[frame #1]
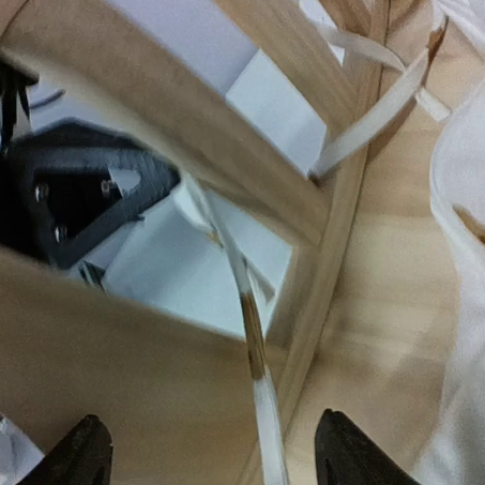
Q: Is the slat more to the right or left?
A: left
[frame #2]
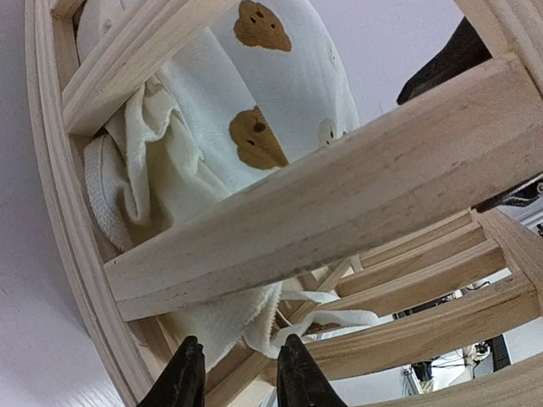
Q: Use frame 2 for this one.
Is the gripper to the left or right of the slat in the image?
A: left
